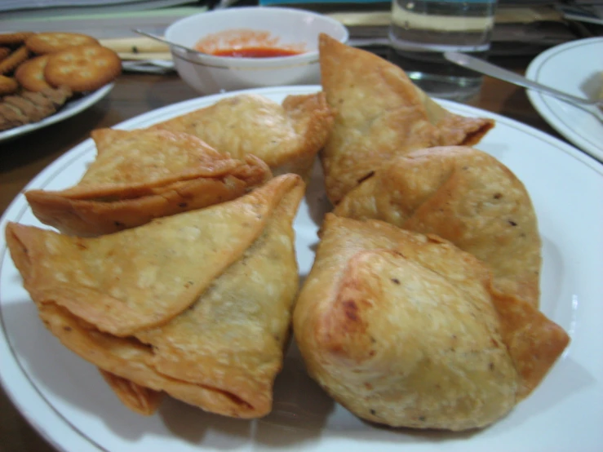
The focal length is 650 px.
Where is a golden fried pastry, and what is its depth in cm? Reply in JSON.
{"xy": [178, 297], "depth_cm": 22.4}
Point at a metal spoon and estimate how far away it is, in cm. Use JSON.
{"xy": [167, 42], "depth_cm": 37.4}
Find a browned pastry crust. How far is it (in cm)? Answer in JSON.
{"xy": [145, 183], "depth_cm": 24.2}
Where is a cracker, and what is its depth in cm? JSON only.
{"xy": [82, 68], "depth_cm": 37.1}
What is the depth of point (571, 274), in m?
0.26
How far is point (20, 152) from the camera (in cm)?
34.8
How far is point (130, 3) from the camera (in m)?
0.45
